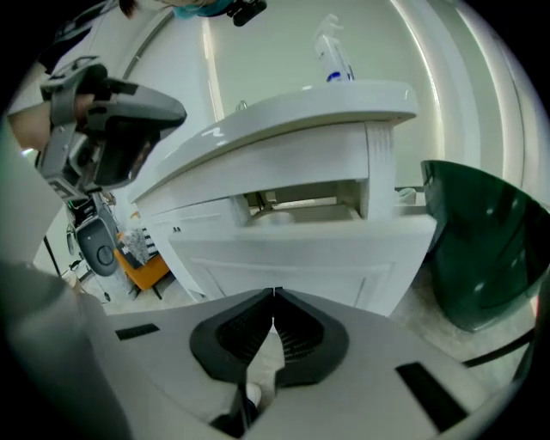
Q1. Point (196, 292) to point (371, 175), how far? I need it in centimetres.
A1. The straight-line distance between point (196, 292) and point (371, 175) is 99.4 cm.

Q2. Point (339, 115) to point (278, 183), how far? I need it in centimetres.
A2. The straight-line distance between point (339, 115) and point (278, 183) is 15.0 cm.

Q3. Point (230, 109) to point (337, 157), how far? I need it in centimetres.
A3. The straight-line distance between point (230, 109) and point (337, 157) is 97.4 cm.

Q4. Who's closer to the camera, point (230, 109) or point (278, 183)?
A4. Depth-wise, of point (230, 109) and point (278, 183), the nearer is point (278, 183).

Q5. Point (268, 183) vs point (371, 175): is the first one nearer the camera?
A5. No

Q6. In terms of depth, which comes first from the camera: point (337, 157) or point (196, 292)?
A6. For point (337, 157) versus point (196, 292), closer to the camera is point (337, 157).

